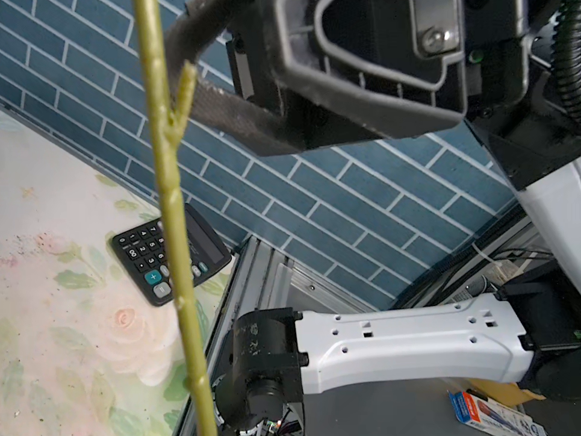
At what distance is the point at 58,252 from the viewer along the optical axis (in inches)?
19.10

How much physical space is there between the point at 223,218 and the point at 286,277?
0.15 meters

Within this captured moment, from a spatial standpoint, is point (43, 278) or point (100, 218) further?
point (100, 218)

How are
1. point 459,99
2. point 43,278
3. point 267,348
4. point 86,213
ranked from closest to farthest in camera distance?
point 459,99, point 267,348, point 43,278, point 86,213

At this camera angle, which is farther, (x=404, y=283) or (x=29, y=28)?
(x=404, y=283)

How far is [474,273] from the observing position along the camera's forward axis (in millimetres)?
698

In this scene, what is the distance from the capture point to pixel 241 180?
0.69 meters

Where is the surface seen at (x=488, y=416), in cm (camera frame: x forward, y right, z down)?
(74.8, 31.9, 31.1)

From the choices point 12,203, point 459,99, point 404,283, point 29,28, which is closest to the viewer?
point 459,99

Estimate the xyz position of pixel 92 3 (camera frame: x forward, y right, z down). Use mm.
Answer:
(569, -300, -301)

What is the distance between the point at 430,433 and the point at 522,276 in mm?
375

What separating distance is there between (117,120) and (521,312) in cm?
61.0

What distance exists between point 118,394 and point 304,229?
41.1 cm

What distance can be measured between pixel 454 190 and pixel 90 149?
61.2 cm

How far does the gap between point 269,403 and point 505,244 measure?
0.44m

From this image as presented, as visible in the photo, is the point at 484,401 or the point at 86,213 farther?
the point at 484,401

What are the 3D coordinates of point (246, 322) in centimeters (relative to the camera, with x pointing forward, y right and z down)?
(42.4, -5.0, 10.4)

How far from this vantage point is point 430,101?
117 mm

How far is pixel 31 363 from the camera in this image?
0.38 m

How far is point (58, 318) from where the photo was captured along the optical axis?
1.406 feet

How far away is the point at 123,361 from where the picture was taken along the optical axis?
0.44 m

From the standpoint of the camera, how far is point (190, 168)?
692mm

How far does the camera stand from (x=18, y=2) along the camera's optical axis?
0.58m
